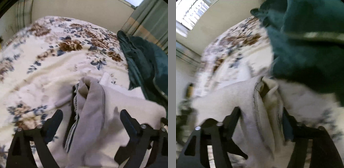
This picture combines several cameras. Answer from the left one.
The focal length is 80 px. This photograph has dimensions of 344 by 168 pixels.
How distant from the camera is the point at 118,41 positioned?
60.6 centimetres

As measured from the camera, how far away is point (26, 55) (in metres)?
0.303

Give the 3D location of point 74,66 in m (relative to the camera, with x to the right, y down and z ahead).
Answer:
(-0.044, -0.079, 0.345)

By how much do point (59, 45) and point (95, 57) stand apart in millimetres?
209

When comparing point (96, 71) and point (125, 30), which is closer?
point (96, 71)

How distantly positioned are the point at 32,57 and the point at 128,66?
56.9cm

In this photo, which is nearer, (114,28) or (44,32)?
(44,32)

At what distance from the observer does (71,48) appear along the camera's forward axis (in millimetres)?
393

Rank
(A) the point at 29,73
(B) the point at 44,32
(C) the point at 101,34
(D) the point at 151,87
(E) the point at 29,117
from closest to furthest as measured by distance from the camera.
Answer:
(E) the point at 29,117 < (A) the point at 29,73 < (D) the point at 151,87 < (B) the point at 44,32 < (C) the point at 101,34

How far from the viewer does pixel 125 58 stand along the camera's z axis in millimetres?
499

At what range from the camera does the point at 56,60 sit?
13.03 inches

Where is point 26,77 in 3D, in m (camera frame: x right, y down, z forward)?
(-0.231, -0.027, 0.255)

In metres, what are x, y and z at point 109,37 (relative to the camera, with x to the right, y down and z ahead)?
(0.221, -0.424, 0.591)

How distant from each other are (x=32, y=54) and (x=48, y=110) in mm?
284

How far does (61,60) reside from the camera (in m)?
0.339

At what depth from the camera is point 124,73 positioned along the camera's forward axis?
0.422 metres

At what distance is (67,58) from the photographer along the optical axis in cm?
35.2

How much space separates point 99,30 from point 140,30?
2.161 feet

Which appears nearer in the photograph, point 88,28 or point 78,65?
point 78,65

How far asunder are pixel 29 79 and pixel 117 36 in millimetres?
780

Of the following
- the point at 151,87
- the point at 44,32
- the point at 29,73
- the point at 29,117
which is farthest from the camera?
the point at 44,32

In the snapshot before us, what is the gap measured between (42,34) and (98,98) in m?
0.553

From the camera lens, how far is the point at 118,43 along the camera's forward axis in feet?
1.917
